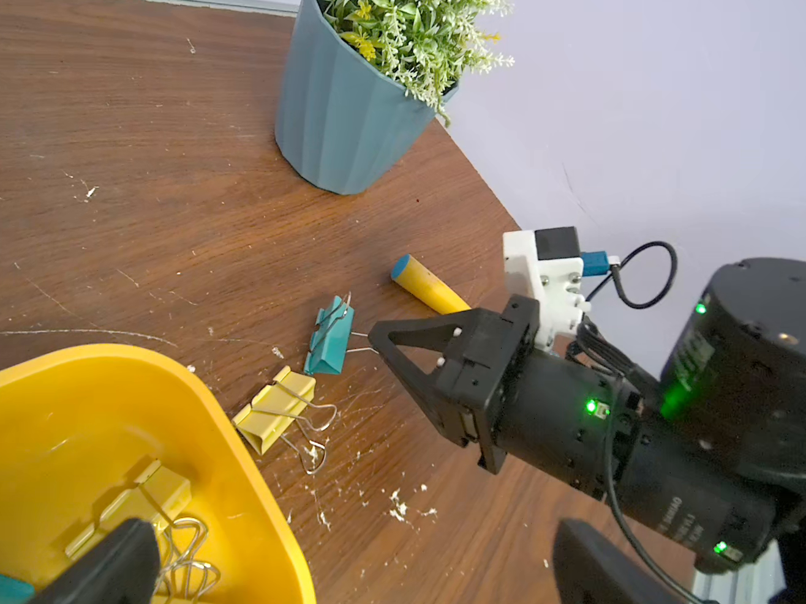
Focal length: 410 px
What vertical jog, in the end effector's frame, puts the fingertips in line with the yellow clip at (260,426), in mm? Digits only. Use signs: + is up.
-88
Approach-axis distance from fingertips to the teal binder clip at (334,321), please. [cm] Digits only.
19.8
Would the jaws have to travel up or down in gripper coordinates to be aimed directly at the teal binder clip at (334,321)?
down
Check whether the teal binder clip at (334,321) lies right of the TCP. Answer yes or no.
no
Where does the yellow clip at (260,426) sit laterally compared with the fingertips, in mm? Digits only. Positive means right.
-53
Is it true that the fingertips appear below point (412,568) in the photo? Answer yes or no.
no
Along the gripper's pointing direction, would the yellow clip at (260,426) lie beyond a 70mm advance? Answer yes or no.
yes
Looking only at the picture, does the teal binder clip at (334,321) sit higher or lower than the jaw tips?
higher
